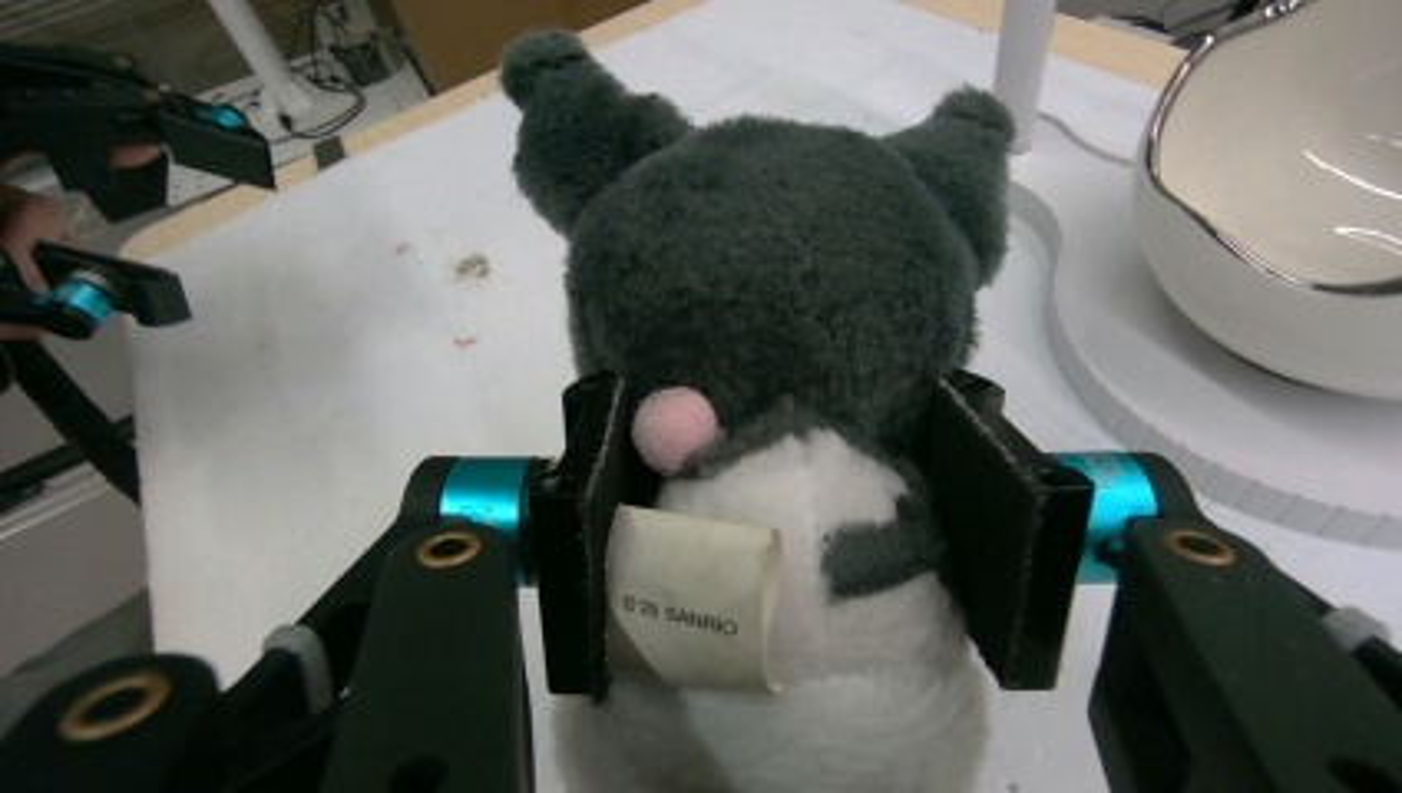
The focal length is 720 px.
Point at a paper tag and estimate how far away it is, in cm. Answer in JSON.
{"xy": [692, 566], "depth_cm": 7.2}
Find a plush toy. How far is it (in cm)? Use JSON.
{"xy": [785, 246], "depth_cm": 7.8}
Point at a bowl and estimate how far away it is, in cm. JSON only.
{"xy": [1268, 166], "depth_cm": 24.7}
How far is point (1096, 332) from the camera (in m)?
0.253
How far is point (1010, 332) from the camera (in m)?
0.275
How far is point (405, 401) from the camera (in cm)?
30.8
